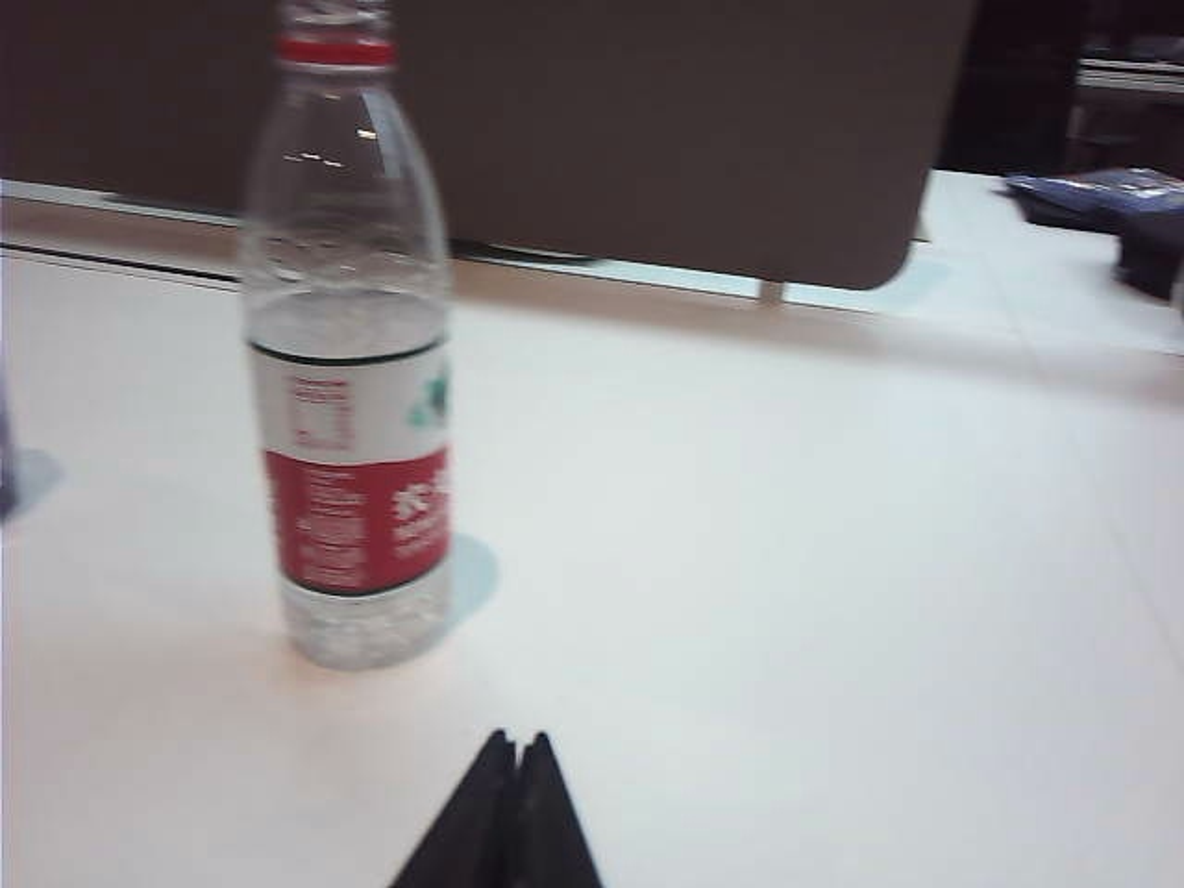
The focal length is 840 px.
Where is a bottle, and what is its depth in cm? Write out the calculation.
Location: (348, 352)
Endpoints: (246, 340), (449, 326)
Size in the image = sqrt((449 - 246)^2 + (340 - 326)^2) = 203 px
Actual size: about 6.3 cm
Distance from the camera = focal length * actual size / size in the image = 840 * 6.3 / 203 = 26.1 cm
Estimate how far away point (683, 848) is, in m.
0.261
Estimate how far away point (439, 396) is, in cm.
28.6
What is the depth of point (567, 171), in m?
0.693
